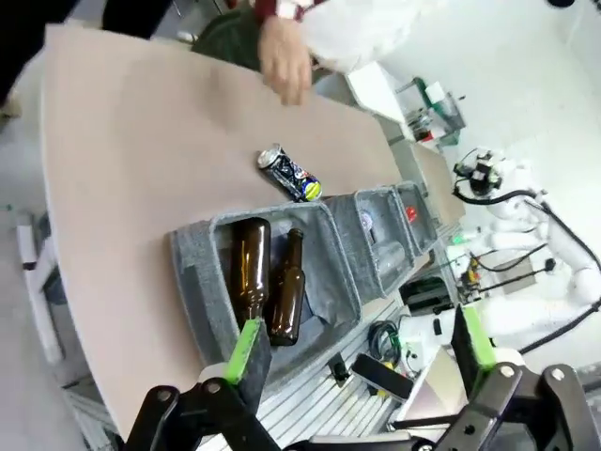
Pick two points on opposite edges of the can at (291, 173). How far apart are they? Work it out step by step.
Real size ≈ 4.6 cm
Opposite edges: (281, 185), (298, 166)
Size in the image = √((298 - 281)² + (185 - 166)²) = 25 px
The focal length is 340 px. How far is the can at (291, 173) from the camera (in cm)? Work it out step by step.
Distance = focal length × real size / size in the image = 340 × 4.6 / 25 = 62.6 cm
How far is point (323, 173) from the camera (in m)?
0.788
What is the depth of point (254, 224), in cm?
47.6
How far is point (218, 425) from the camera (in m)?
0.082
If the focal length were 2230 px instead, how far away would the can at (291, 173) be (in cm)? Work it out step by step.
Distance = focal length × real size / size in the image = 2230 × 4.6 / 25 = 410.3 cm
